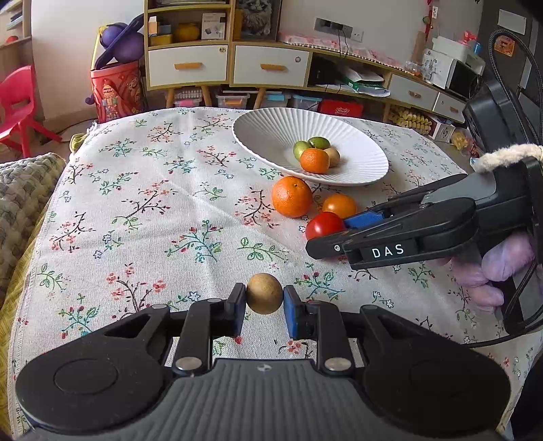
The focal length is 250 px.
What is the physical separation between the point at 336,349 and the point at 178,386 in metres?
0.045

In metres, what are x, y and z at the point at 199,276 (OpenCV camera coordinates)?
(-0.052, 0.036, 0.195)

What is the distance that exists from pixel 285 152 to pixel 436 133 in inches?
69.71

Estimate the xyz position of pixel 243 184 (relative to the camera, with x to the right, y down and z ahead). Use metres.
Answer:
(-0.022, -0.053, 0.275)

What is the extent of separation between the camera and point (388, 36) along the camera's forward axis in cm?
113.3

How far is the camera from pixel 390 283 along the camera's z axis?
0.687 feet

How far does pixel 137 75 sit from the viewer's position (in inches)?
35.96

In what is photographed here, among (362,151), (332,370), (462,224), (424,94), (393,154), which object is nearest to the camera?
(332,370)

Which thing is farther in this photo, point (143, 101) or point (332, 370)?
point (143, 101)

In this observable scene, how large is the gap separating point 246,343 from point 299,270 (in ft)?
0.255

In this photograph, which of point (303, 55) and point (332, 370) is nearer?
point (332, 370)

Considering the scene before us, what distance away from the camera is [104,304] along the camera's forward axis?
163 millimetres

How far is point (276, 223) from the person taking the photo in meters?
0.248

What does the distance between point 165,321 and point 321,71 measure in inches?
54.24

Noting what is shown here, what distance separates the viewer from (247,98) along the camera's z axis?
1.141 m

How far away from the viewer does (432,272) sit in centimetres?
21.8

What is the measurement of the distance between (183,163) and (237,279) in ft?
0.577

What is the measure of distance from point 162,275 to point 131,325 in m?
0.120

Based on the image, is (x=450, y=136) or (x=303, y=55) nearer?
(x=303, y=55)

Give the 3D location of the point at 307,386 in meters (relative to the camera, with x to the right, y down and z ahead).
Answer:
(0.011, 0.038, 0.053)

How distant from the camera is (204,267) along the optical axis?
0.202m

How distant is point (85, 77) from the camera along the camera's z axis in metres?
0.939

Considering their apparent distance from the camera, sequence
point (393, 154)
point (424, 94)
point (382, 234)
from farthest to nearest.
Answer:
point (424, 94) > point (393, 154) > point (382, 234)
